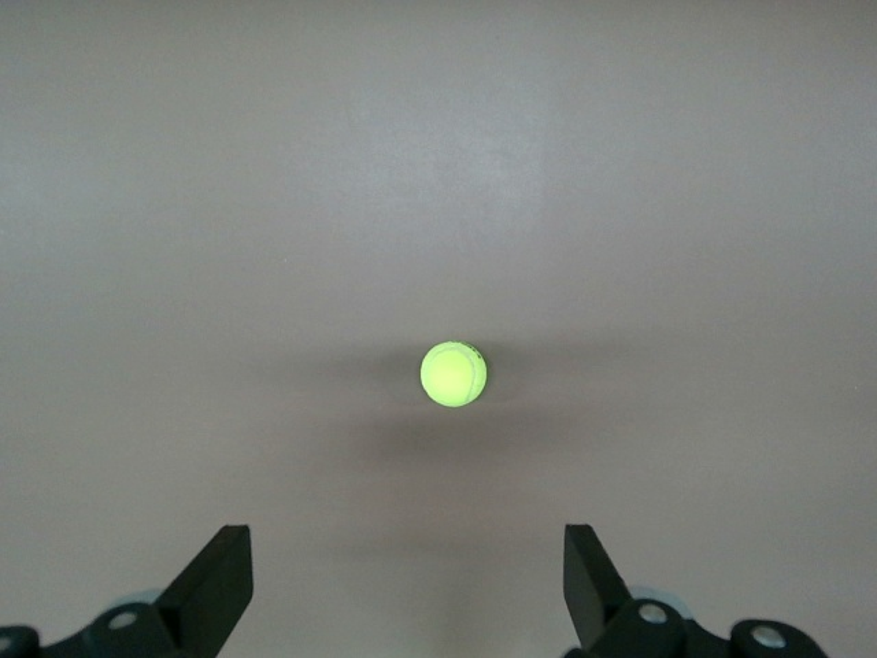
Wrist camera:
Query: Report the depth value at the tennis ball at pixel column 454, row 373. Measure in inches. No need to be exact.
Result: 19
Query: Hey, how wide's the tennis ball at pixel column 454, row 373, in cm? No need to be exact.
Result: 6
